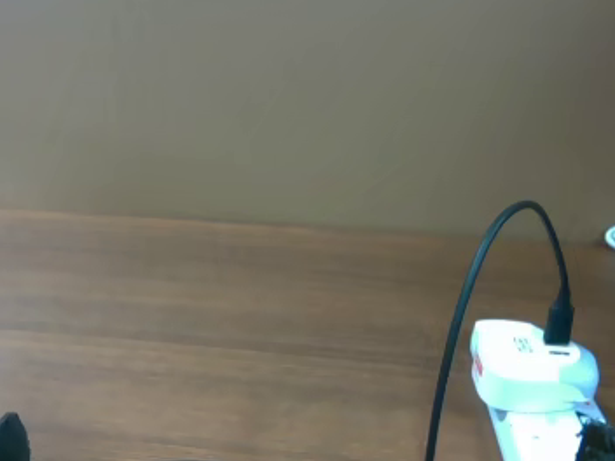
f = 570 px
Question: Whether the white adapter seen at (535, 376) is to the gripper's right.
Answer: yes

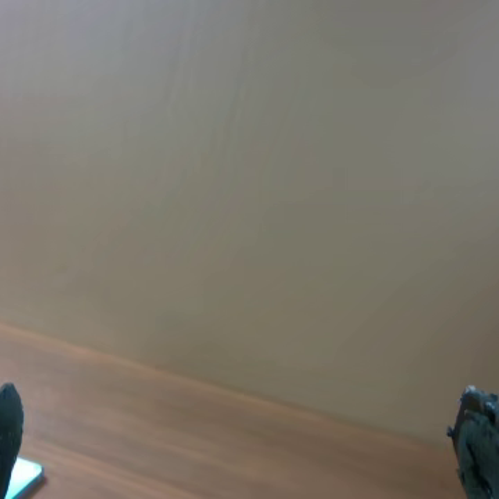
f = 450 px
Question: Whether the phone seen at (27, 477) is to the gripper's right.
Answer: no

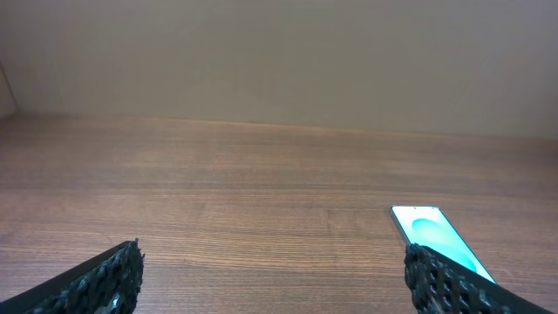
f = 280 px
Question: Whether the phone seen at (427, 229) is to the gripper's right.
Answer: yes

